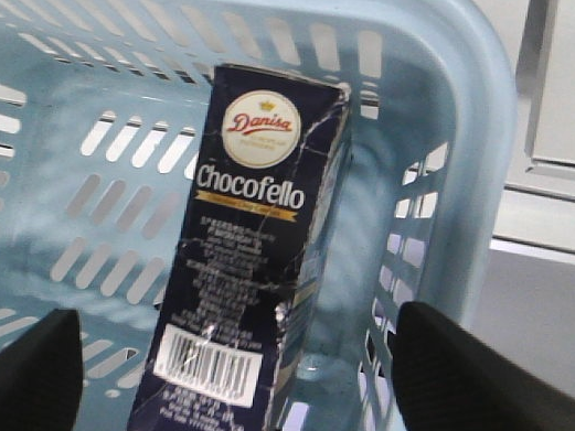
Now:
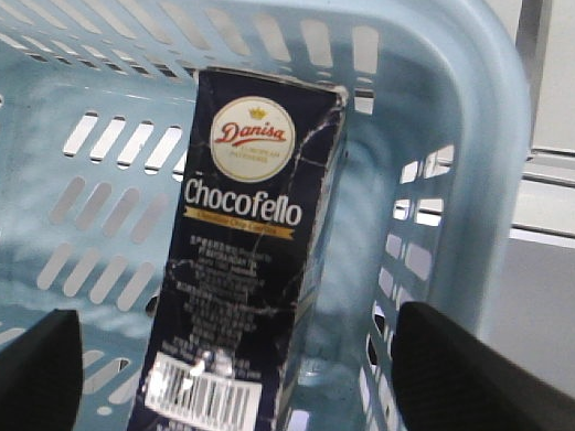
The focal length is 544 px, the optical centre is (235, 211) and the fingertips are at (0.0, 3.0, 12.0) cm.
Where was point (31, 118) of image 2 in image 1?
[51, 117]
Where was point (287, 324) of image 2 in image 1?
[287, 300]
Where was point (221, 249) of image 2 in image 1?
[229, 229]
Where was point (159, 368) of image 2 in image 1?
[168, 338]
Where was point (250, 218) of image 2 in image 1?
[256, 200]
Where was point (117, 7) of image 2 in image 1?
[141, 10]
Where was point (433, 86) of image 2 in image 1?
[432, 90]
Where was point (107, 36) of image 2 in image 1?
[128, 39]
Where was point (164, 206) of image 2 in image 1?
[175, 204]
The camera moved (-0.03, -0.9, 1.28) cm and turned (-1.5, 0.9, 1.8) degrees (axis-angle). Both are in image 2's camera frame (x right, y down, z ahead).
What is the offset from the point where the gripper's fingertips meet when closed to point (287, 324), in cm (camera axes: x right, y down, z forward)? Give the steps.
In image 1: (287, 300)
Lens distortion: small
Without the rotation = (287, 300) rotated by (1.5, -0.9, -1.8) degrees = (281, 284)
Parallax in y = 284 - 324 = -40 px
Pixels from centre = 284 - 211 = 73 px
Depth = (focal length * move down - pixels from centre * move ahead) / parallax = (544 * (-0.9) - 73 * 1.28) / (-40) = (-489.6 - 93.44) / (-40) = -583.04 / (-40) = 14.6 cm
Right of the camera = (x - centre x) * depth / focal length = (287 - 235) * 14.6 / 544 = 1.4 cm
Down from the camera = (y - centre y) * depth / focal length = (324 - 211) * 14.6 / 544 = 3.0 cm
From the fingertips = (right, down, depth) - fingertips = (1.4, 3.0, 14.6) - (0.0, 3.0, 12.0) = (1.4, 0.0, 2.6) cm
Between the fingers? no
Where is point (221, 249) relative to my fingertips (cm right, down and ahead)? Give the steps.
In image 1: (229, 229)
Lens distortion: small
Without the rotation = (229, 229) rotated by (1.5, -0.9, -1.8) degrees = (221, 215)
Parallax in y = 215 - 249 = -34 px
Pixels from centre = 215 - 211 = 4 px
Depth = (focal length * move down - pixels from centre * move ahead) / parallax = (544 * (-0.9) - 4 * 1.28) / (-34) = (-489.6 - 5.12) / (-34) = -494.72 / (-34) = 14.6 cm
Right of the camera = (x - centre x) * depth / focal length = (221 - 235) * 14.6 / 544 = -0.4 cm
Down from the camera = (y - centre y) * depth / focal length = (249 - 211) * 14.6 / 544 = 1.0 cm
From the fingertips = (right, down, depth) - fingertips = (-0.4, 1.0, 14.6) - (0.0, 3.0, 12.0) = (-0.4, -2.0, 2.6) cm
Between the fingers? no
